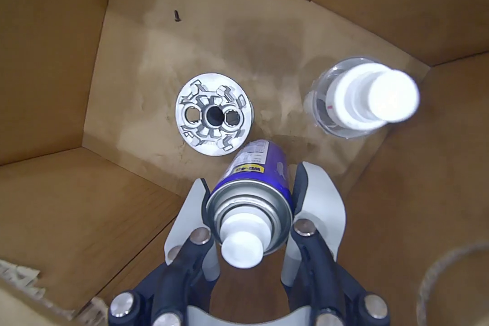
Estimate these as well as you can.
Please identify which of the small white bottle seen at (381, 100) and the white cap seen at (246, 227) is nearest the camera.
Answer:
the small white bottle
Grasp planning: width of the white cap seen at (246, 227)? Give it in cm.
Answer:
2.1 cm
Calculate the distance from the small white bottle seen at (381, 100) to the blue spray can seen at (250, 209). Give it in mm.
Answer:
62 mm
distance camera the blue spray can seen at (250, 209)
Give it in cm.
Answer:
9.2 cm
